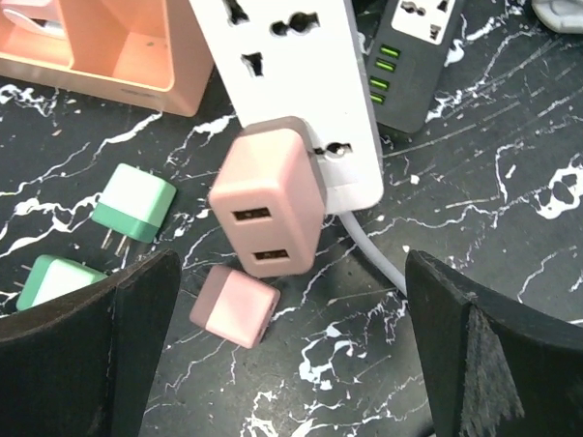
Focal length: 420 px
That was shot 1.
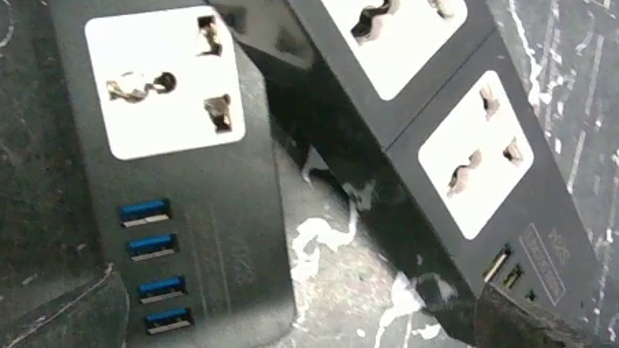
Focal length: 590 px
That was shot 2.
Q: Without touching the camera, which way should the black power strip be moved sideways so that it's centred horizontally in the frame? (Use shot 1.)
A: left
